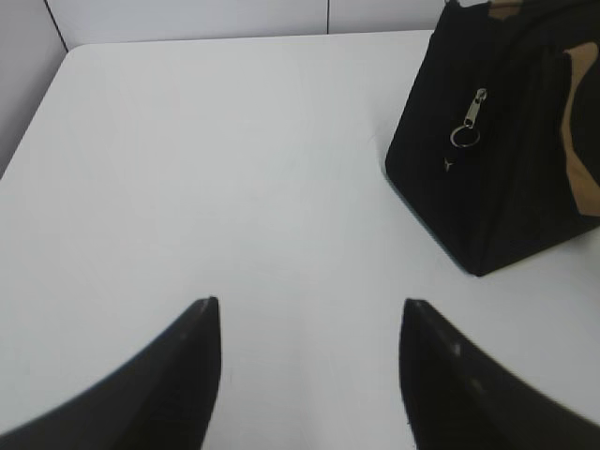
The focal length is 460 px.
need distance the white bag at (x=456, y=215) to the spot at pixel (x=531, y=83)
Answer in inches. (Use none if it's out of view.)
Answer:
none
Kindly provide the distance between the spot at pixel (x=594, y=24) and the spot at pixel (x=539, y=328). Answer in inches.
Answer:
9.0
Depth of the bag from the viewer? Answer in inches. (Use none if it's out of view.)
Answer:
13.8
